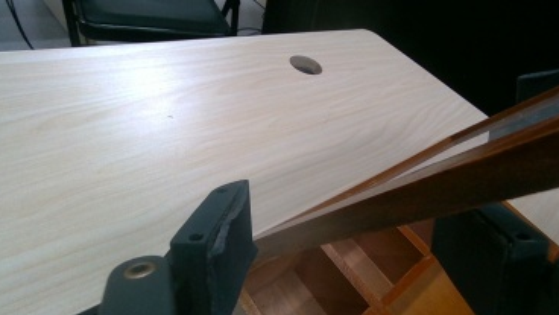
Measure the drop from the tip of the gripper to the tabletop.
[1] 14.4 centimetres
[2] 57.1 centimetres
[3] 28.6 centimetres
1
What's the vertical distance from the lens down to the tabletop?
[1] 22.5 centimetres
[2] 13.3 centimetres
1
